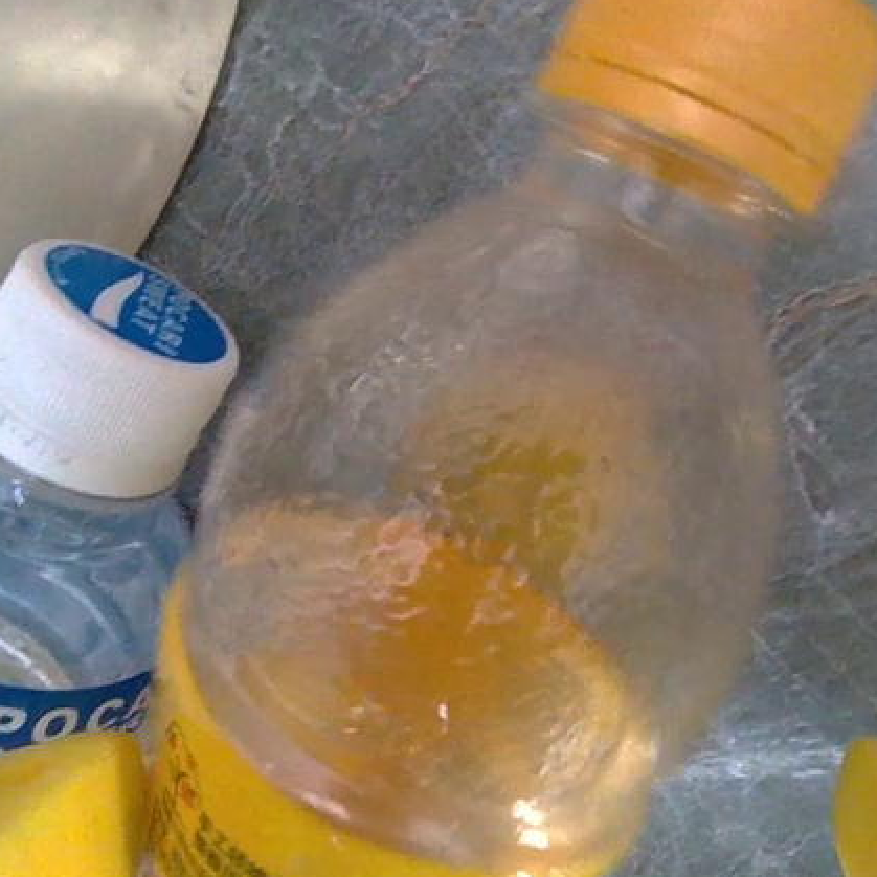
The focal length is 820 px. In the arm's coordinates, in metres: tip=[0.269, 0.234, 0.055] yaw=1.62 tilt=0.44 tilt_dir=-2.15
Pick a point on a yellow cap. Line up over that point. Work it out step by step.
Yellow cap: pixel (750, 65)
Going straight down, the gripper lands at: (495, 774)
Gap right in the image ~ 0.025 m
Gap up in the image ~ 0.071 m
Image right, in the arm's axes = (cos(yaw), sin(yaw)) = (cos(1.62), sin(1.62)) = (-0.049, 0.999)
Image up, in the arm's axes = (-sin(yaw), cos(yaw)) = (-0.999, -0.049)
Move = gap right * image right + gap up * image up = 0.025 * (-0.049, 0.999) + 0.071 * (-0.999, -0.049) = (-0.072, 0.021) m
Target = tip + move = (0.269, 0.234) + (-0.072, 0.021) = (0.197, 0.255) m
Length of the move = sqrt((-0.072)**2 + 0.021**2) = 0.075 m
Lined up to begin with (within 0.02 m)? 0.075 >= 0.02, so no
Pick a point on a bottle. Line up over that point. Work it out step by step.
Bottle: pixel (3, 541)
Going straight down, the gripper lands at: (495, 774)
Gap right in the image ~ -0.067 m
Gap up in the image ~ 0.021 m
Image right, in the arm's axes = (cos(yaw), sin(yaw)) = (cos(1.62), sin(1.62)) = (-0.049, 0.999)
Image up, in the arm's axes = (-sin(yaw), cos(yaw)) = (-0.999, -0.049)
Move = gap right * image right + gap up * image up = -0.067 * (-0.049, 0.999) + 0.021 * (-0.999, -0.049) = (-0.018, -0.068) m
Target = tip + move = (0.269, 0.234) + (-0.018, -0.068) = (0.251, 0.166) m
Length of the move = sqrt((-0.018)**2 + (-0.068)**2) = 0.070 m
Lined up to begin with (within 0.02 m)? 0.070 >= 0.02, so no
